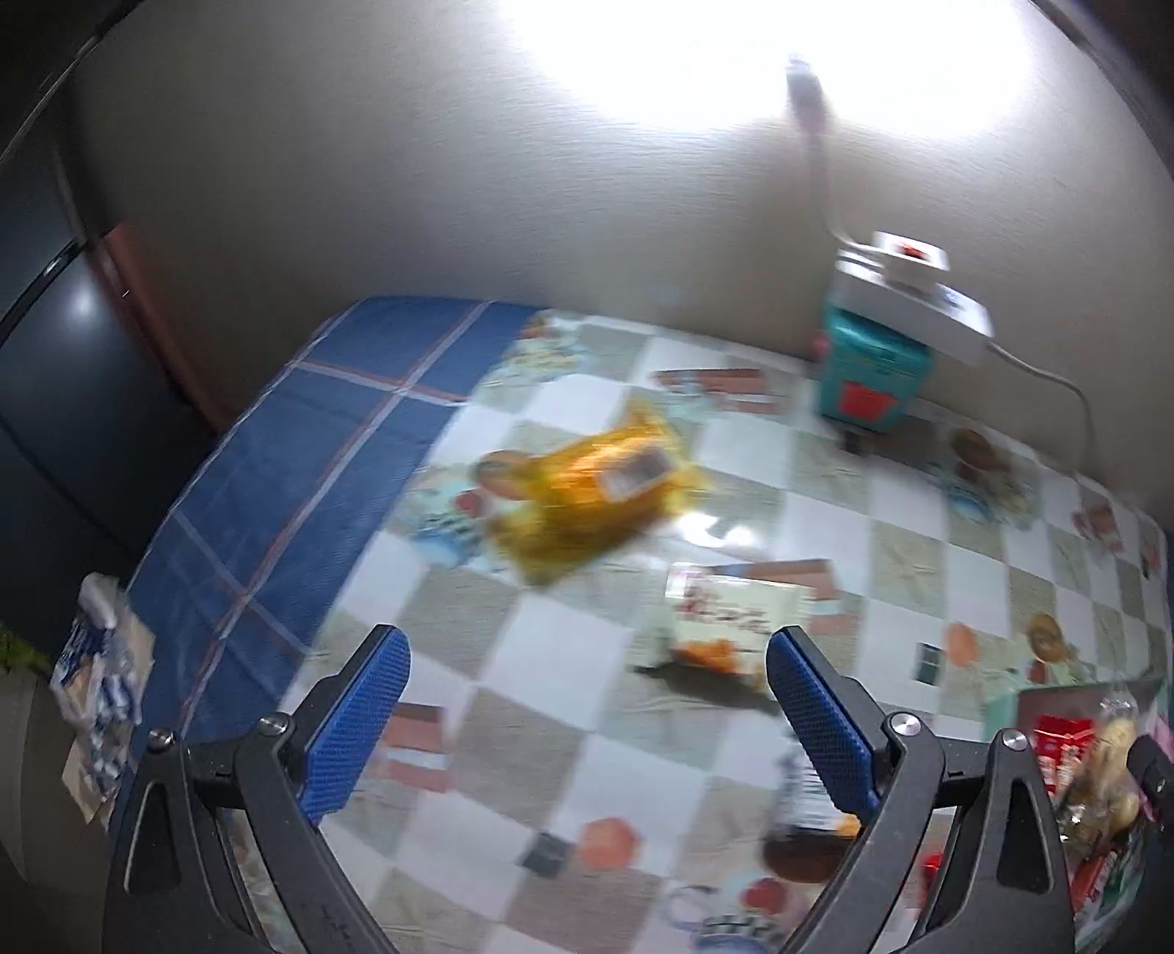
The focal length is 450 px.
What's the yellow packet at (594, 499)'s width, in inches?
2.6 inches.
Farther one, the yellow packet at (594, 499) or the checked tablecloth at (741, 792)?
The yellow packet.
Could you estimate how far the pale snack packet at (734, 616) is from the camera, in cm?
21.9 centimeters.
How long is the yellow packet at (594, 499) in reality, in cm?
12.8 centimeters.
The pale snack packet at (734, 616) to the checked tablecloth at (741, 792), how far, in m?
0.094 meters.
